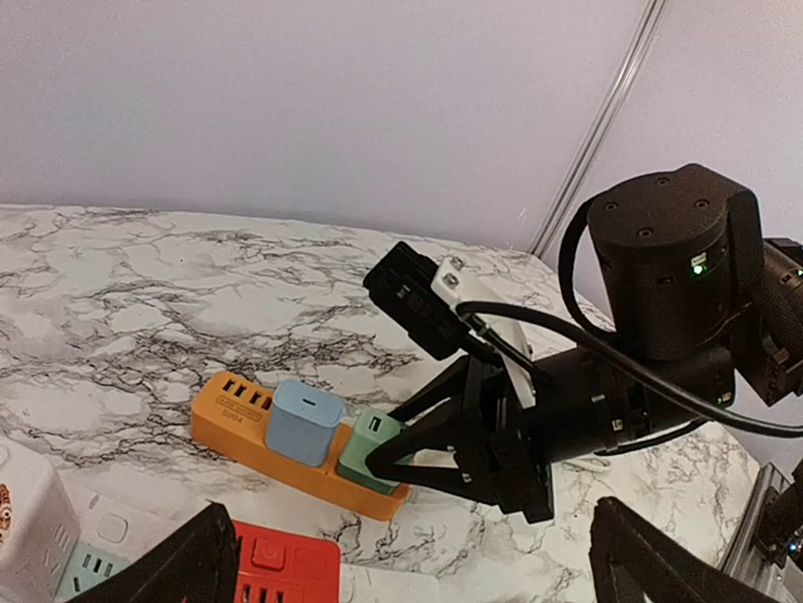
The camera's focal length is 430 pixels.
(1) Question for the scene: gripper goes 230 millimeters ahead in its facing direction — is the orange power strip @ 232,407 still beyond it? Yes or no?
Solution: No
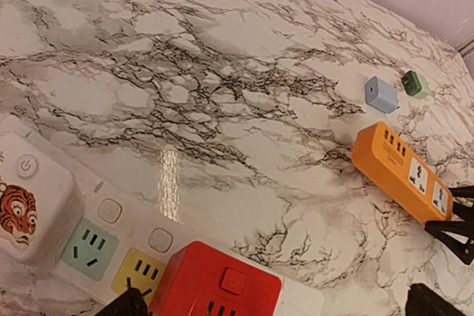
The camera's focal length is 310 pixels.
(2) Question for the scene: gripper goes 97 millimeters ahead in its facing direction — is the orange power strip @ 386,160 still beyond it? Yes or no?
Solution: Yes
